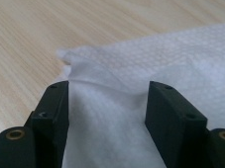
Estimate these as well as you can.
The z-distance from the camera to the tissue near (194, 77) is 124 millimetres.
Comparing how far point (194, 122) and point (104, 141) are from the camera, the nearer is point (194, 122).
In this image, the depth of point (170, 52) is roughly 132 millimetres.
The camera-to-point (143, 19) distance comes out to 143 millimetres.
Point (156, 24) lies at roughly 142 millimetres from the camera.
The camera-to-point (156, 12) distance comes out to 146 millimetres.
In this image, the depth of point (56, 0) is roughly 149 millimetres.
